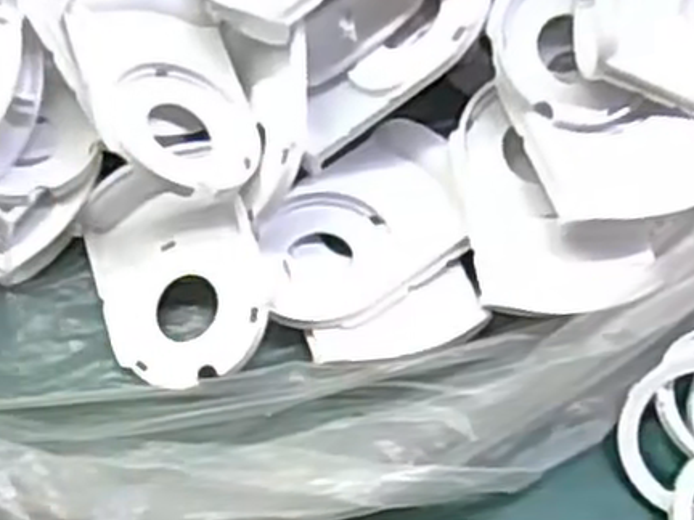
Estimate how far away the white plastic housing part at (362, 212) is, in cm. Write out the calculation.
Edges: (273, 284), (451, 170)
Physical size ≈ 7.1 cm
Apparent size = sqrt((451 - 273)^2 + (284 - 170)^2) = 211 px
Focal length ≈ 1090 px
Distance = focal length * physical size / apparent size = 1090 * 7.1 / 211 = 36.7 cm
